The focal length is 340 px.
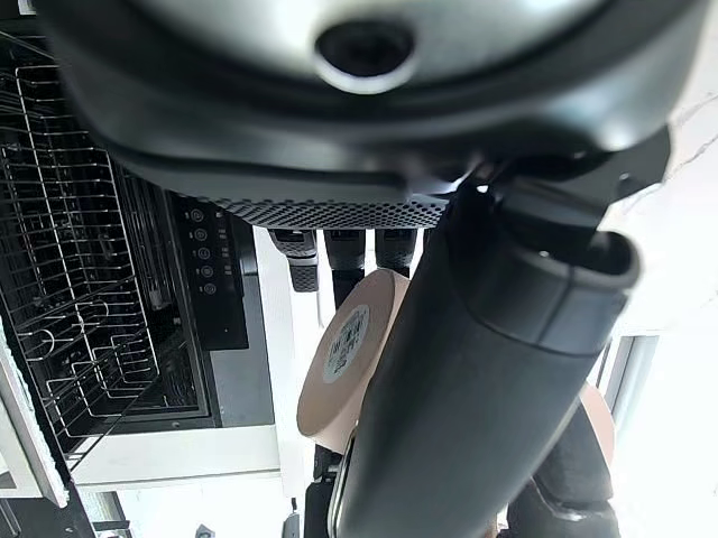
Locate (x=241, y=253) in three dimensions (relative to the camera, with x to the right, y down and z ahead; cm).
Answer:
(-19.4, -4.2, 49.8)

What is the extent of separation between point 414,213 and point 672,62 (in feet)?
0.182

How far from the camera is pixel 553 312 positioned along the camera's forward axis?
6.2 cm

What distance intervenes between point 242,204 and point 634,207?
27.53 inches

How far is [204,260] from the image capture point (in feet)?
1.629

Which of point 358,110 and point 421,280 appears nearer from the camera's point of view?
point 358,110

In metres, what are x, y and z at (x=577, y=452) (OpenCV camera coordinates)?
(0.062, 0.052, 0.103)

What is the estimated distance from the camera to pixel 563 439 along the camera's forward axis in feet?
0.334

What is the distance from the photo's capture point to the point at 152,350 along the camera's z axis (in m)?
0.536

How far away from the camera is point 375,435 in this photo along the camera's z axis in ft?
0.295

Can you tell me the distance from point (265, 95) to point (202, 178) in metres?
0.022

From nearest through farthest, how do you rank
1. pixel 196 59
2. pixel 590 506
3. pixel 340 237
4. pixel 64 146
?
1. pixel 196 59
2. pixel 590 506
3. pixel 340 237
4. pixel 64 146

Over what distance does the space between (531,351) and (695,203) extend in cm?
75.1

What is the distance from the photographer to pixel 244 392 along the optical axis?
1.854 feet

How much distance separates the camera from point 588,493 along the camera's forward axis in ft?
0.346

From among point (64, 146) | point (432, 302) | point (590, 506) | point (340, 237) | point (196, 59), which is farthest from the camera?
point (64, 146)

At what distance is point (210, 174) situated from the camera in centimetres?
6.3

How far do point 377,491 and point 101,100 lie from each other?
0.101 metres

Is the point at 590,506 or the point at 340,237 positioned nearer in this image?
the point at 590,506

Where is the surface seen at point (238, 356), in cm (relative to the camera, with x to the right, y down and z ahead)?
(-21.7, 11.9, 54.4)

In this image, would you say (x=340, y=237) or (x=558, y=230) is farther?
(x=340, y=237)

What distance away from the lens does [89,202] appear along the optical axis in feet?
1.566

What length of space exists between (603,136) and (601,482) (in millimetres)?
106
